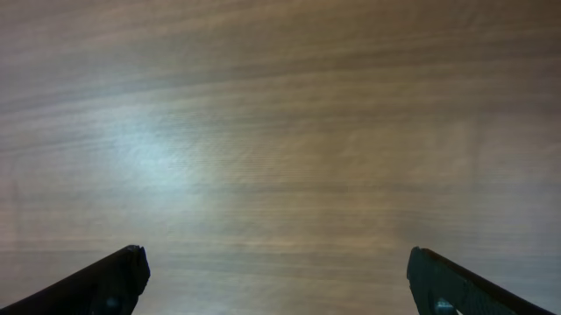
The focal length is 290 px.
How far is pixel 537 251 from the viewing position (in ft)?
0.661

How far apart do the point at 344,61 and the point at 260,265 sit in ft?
0.609

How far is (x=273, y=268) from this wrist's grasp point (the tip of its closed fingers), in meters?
0.157

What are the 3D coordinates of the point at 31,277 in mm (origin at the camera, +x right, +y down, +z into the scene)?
(-255, 126, 292)

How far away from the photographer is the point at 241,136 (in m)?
0.251

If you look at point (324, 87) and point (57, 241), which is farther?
point (57, 241)

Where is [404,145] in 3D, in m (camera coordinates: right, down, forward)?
(0.099, -0.008, 0.223)

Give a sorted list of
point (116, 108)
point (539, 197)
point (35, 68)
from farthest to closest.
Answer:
1. point (35, 68)
2. point (116, 108)
3. point (539, 197)

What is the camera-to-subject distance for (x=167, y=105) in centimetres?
26.7

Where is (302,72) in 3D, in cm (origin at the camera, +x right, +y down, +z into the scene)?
(2.1, -7.2, 24.2)

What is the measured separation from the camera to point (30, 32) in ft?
1.002

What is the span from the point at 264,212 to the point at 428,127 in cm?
14.8

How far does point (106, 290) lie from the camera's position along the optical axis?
0.244 ft

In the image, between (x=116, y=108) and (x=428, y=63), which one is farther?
(x=116, y=108)

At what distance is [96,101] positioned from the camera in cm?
28.4

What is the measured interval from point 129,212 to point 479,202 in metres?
0.300

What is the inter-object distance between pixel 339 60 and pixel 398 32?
0.050 metres

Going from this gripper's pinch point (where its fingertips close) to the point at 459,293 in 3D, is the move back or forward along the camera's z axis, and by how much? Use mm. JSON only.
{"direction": "back", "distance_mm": 25}

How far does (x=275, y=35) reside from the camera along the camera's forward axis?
248 millimetres

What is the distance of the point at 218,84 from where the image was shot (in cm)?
25.7

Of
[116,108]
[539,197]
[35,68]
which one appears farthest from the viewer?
[35,68]

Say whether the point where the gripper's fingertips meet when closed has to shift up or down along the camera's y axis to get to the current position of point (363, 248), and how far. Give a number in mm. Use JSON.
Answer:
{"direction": "down", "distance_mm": 39}

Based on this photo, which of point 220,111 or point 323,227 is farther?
point 220,111

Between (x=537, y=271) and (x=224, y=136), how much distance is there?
0.258 meters

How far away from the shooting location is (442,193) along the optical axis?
0.216 m

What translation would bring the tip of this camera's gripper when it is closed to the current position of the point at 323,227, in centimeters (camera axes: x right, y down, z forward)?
(3.8, 2.4, 13.8)

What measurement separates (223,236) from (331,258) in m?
0.094
